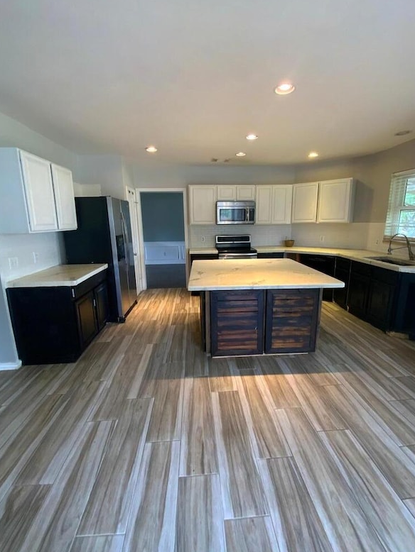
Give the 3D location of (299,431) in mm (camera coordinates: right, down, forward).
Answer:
(668, 1123, 1796)

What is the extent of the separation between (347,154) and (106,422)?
200 inches

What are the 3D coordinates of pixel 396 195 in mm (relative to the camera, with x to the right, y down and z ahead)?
(2950, -1263, 3761)

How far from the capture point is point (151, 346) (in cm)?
307

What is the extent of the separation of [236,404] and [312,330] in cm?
122

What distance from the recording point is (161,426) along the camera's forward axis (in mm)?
1871

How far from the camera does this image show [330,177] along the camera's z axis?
4798 mm

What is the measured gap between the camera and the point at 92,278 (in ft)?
10.3

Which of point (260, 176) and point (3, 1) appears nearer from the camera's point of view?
point (3, 1)

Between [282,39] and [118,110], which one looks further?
[118,110]

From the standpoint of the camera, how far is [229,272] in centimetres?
296

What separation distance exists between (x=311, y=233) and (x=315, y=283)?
10.5 feet

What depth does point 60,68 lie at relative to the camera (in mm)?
1731

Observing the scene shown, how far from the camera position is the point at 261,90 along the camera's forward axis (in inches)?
80.0

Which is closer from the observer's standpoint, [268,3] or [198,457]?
[268,3]

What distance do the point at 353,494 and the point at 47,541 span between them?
1.59 metres

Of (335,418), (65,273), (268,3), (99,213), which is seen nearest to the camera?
(268,3)

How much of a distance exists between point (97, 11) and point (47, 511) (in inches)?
104

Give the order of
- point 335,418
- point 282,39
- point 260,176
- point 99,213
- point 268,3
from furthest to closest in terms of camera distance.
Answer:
1. point 260,176
2. point 99,213
3. point 335,418
4. point 282,39
5. point 268,3

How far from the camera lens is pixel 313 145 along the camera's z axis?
11.9 feet

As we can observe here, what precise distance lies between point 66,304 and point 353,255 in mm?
4028

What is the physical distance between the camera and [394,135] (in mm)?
3167

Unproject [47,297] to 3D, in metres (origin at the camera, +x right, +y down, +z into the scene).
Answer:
(-1.64, 0.22, 2.57)
